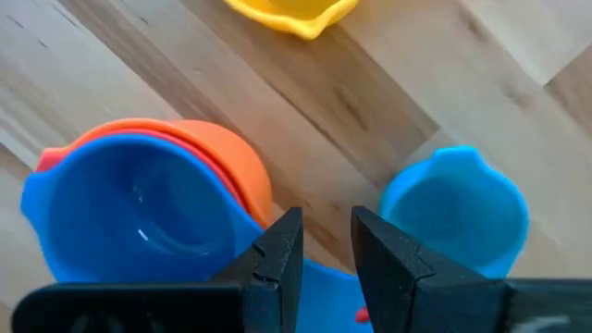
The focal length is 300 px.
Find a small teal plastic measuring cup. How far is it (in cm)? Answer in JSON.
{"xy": [453, 203], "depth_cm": 12.8}
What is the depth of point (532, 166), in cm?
14.8
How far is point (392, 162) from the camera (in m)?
0.154
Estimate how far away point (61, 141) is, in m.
0.170
